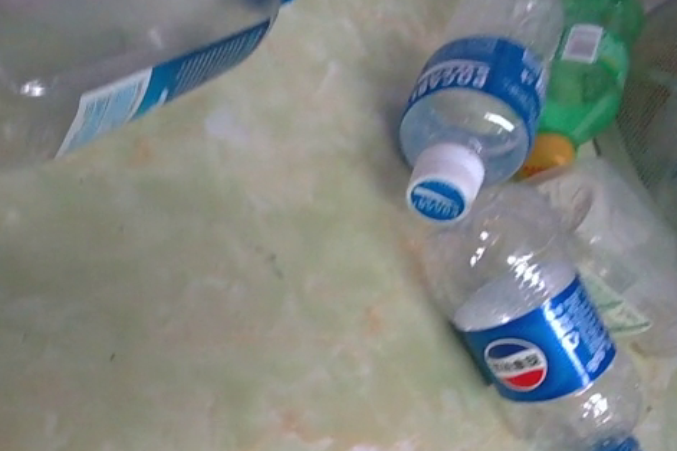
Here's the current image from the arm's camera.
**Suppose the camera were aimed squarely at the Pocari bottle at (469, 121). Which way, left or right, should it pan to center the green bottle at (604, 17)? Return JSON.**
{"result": "right"}

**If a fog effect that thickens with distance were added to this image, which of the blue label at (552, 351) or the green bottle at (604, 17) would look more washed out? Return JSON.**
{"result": "the green bottle"}

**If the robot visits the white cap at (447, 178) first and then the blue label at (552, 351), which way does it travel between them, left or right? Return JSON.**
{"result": "right"}

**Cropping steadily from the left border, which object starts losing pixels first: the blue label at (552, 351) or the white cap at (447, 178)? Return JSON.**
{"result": "the white cap"}

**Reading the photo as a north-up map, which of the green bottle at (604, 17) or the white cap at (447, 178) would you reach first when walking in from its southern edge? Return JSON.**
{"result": "the white cap"}

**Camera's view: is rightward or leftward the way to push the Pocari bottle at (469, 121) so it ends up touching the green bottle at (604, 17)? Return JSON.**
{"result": "rightward"}

